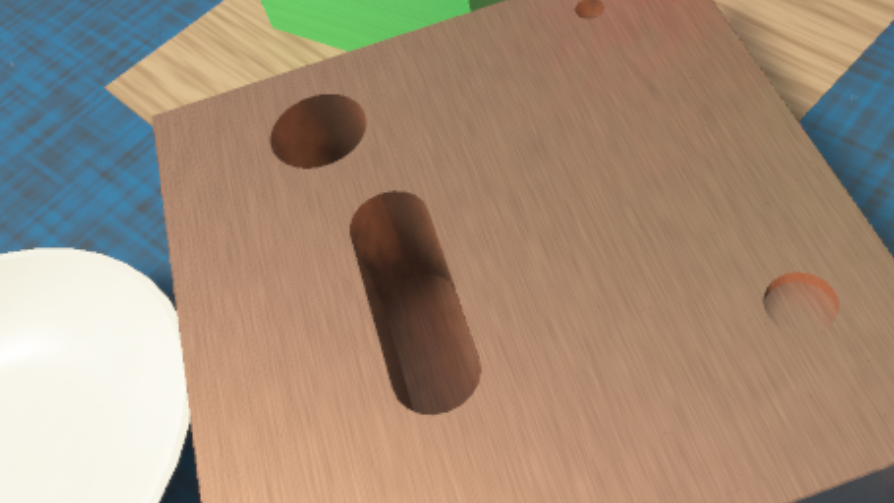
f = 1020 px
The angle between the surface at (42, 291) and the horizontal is 46 degrees.
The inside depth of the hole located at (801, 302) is 6 mm.
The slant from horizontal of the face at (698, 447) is 0 degrees.
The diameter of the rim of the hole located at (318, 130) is 36 mm.
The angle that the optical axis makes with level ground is 54 degrees.
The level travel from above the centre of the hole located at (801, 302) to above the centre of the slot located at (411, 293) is 118 mm.
